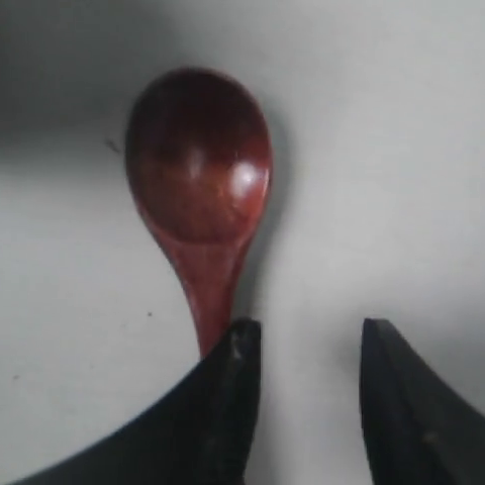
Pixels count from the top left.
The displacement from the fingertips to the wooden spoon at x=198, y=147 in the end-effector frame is 3.2 cm left, 4.3 cm up and 3.6 cm forward.
